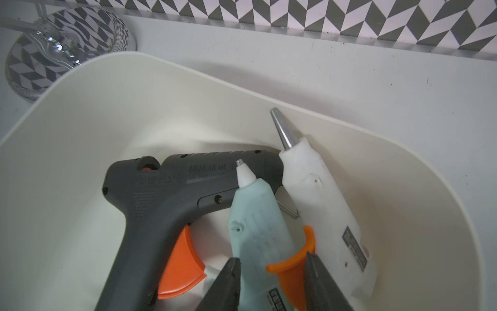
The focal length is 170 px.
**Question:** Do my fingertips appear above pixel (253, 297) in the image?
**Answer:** yes

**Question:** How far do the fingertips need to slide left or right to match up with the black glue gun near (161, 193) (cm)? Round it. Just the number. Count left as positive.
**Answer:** 7

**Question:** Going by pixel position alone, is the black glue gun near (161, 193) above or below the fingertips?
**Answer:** above

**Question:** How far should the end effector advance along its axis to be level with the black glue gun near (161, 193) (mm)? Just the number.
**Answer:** 35

